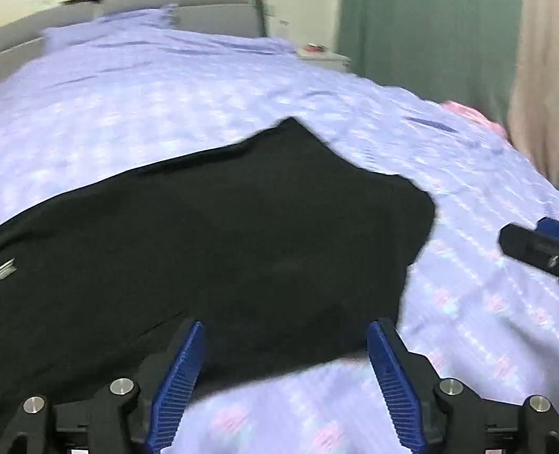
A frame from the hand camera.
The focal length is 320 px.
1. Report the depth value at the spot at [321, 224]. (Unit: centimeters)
The camera is 32 cm from the spot at [321, 224].
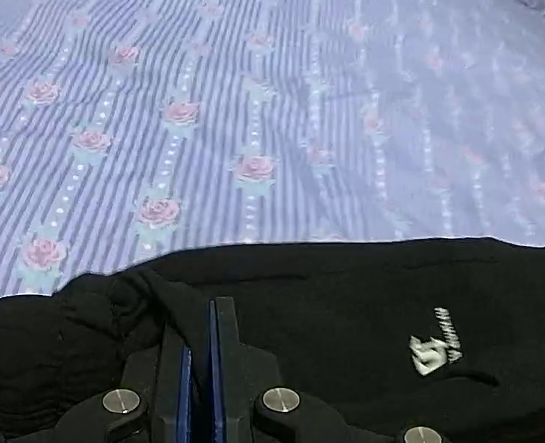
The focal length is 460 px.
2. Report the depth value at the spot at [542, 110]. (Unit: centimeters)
The camera is 51 cm from the spot at [542, 110].
